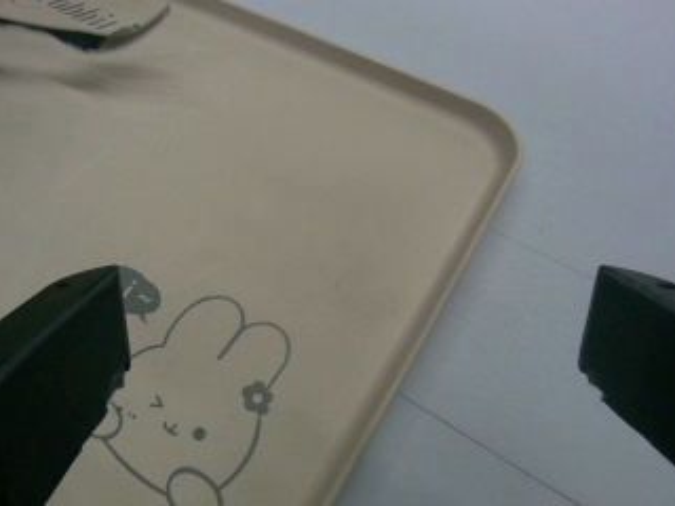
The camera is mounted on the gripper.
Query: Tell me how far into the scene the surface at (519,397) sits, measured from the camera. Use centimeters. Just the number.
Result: 18.0
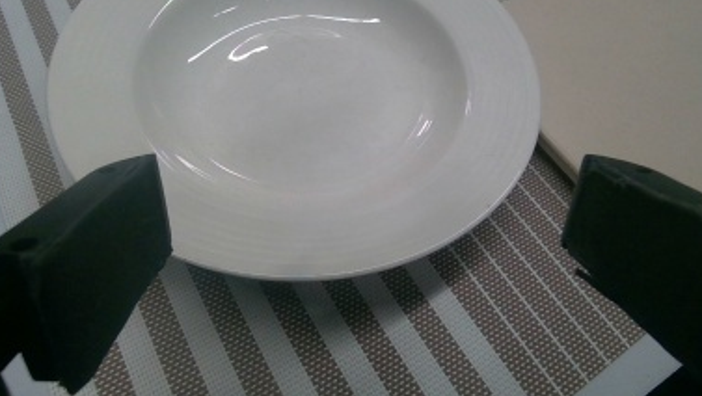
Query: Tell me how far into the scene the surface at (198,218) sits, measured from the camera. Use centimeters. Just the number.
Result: 14.8
